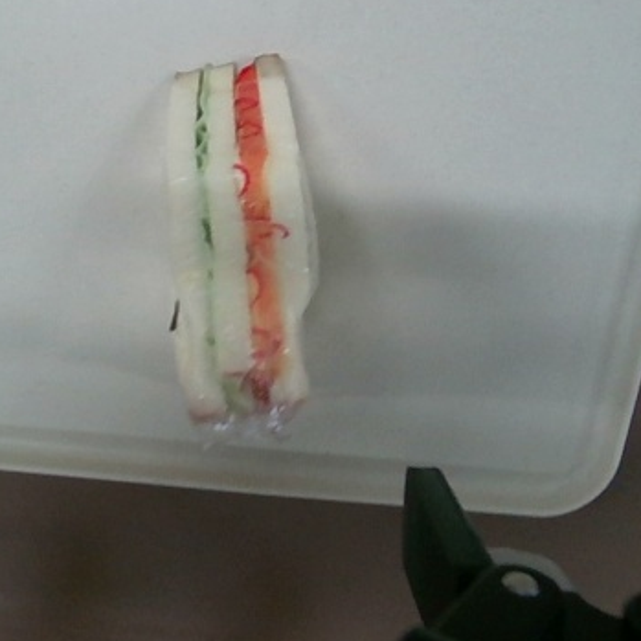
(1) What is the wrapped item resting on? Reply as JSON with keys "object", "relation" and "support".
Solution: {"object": "sandwich", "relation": "on", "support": "white tray"}
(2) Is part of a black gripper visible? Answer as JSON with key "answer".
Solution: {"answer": "yes"}
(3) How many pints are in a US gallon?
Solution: There are 8 US pints in a US gallon.
(4) To have my jaws aim straight at the sandwich @ column 239, row 239, which way in my camera view: up or down?
Solution: up
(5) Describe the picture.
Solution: A sandwich in clear wrap with red and green fillings lies on a white tray, with part of a black gripper at the lower right.
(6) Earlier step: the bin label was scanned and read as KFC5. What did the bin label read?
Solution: KFC5
(7) Say the depth of the sandwich @ column 239, row 239.
Solution: 0.253 m
